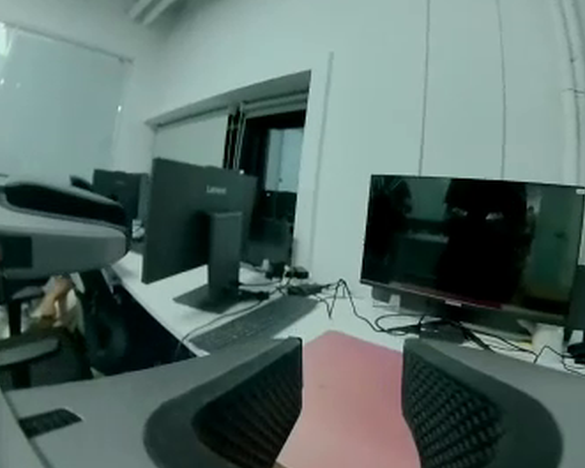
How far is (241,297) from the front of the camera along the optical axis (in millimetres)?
944

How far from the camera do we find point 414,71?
2.883ft

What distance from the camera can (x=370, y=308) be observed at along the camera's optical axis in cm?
90.1

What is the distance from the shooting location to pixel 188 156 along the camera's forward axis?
222.7 cm

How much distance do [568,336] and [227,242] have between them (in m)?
1.089

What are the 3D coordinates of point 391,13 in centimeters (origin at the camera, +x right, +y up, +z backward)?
(40.3, 100.7, -91.1)

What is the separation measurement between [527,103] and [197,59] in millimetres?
2314

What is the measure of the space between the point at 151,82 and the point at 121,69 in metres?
0.340

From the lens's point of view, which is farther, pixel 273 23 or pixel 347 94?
pixel 273 23

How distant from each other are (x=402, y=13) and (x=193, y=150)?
1.849 metres

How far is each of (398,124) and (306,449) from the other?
3.435 feet

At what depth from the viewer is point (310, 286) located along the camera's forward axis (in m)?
1.032

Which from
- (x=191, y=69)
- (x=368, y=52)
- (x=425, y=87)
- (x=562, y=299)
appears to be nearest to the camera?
(x=562, y=299)

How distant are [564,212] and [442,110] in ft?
1.929

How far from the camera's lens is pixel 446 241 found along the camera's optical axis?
66.0cm

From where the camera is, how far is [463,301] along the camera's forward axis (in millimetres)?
633

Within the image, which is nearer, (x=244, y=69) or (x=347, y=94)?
(x=347, y=94)

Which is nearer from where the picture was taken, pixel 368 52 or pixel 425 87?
pixel 425 87

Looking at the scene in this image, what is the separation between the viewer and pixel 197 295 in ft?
3.042

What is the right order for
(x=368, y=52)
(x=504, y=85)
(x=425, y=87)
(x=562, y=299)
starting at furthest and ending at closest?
(x=368, y=52)
(x=425, y=87)
(x=504, y=85)
(x=562, y=299)

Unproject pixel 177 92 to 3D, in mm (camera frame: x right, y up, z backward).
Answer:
(-1044, 1186, -2124)

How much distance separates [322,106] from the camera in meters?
1.159

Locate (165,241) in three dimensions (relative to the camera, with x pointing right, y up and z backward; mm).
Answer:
(-343, -22, -717)
